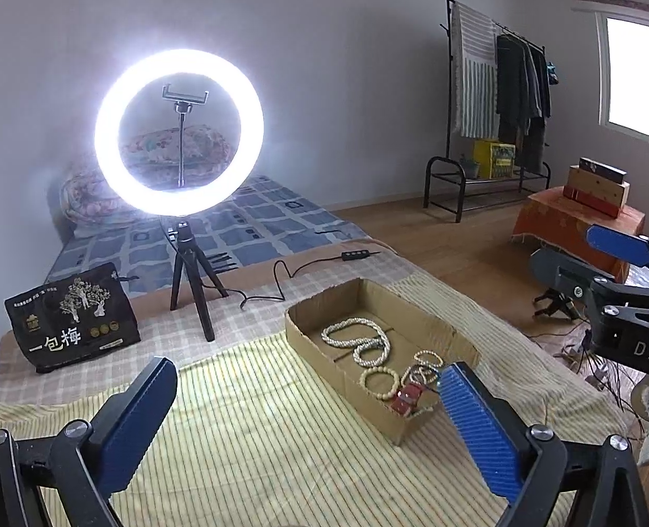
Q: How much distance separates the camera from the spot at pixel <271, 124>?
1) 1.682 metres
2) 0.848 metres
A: 1
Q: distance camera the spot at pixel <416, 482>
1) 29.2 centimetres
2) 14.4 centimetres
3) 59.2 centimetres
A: 1
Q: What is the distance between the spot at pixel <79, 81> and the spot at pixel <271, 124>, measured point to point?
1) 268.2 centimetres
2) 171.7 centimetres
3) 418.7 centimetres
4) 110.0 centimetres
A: 4
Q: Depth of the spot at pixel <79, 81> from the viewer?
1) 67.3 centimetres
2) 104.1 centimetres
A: 2
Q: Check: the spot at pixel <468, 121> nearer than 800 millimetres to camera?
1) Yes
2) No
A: 2
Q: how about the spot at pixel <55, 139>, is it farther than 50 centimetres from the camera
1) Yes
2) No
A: 1
